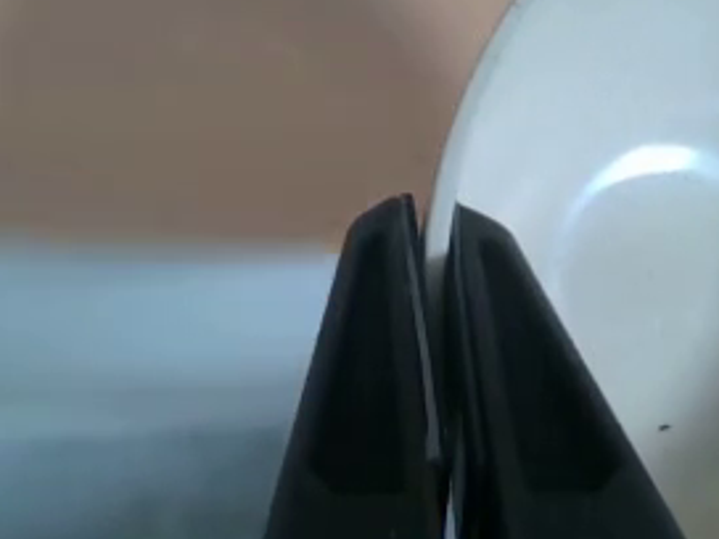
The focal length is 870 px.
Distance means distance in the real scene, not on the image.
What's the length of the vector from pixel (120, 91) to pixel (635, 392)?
A string stretched from pixel (120, 91) to pixel (635, 392) would measure 4.9 inches.
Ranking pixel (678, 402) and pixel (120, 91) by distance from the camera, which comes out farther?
When pixel (678, 402) and pixel (120, 91) are compared by camera distance, the farther is pixel (120, 91).
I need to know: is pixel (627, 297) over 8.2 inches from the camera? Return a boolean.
False
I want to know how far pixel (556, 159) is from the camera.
The estimated depth of pixel (556, 159) from the camera is 5.8 inches.
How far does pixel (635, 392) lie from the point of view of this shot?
Relative to the camera, pixel (635, 392) sits at a depth of 6.3 inches.
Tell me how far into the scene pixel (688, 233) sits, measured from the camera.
The distance between the lens and pixel (688, 233) is 6.3 inches.
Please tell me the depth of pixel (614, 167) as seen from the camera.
From the viewpoint of this photo, pixel (614, 167) is 6.1 inches away.
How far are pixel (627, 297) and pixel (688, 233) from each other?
Measured point to point, pixel (627, 297) and pixel (688, 233) are 0.6 inches apart.
